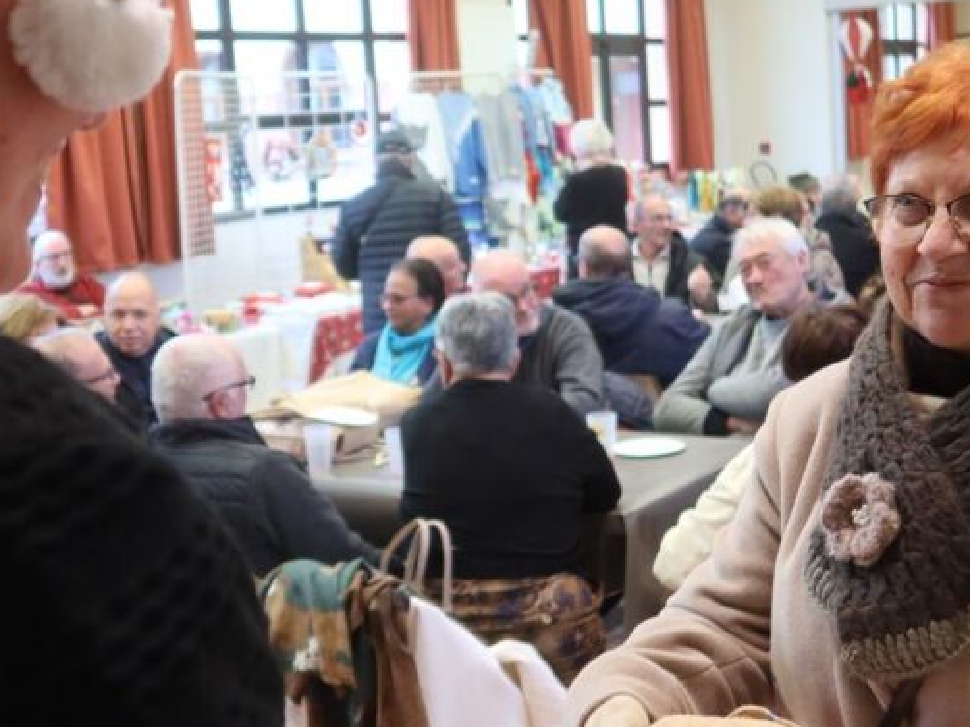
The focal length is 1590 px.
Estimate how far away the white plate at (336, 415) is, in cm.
489.1
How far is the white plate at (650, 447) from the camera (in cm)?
474.2
